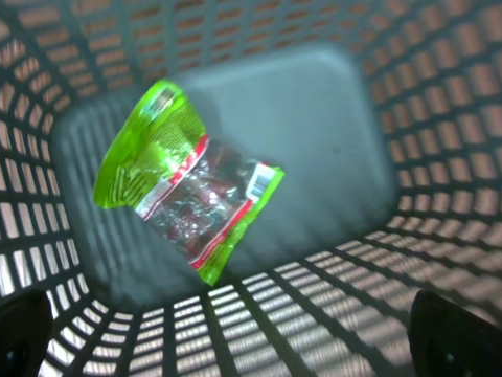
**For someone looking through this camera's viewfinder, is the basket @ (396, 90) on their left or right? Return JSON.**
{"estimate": "right"}

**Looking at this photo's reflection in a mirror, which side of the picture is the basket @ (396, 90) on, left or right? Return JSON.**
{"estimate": "left"}

